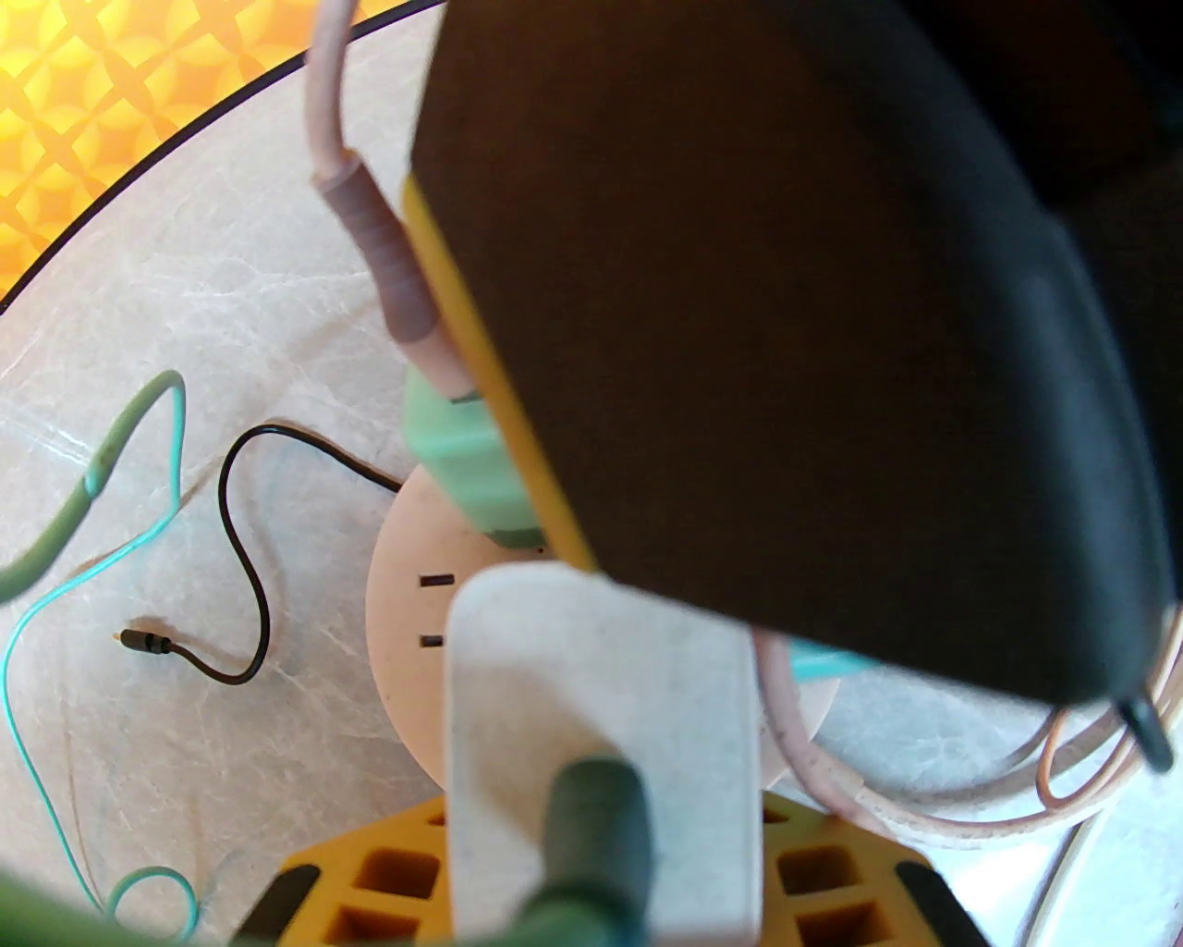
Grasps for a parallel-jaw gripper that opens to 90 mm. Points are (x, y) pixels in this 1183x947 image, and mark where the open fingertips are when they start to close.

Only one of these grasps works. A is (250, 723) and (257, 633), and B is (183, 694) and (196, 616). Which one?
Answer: B

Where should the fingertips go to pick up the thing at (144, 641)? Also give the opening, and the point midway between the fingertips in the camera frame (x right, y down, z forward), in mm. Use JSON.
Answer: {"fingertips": [[170, 691], [180, 610]], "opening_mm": 28, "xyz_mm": [-137, 51, 163]}

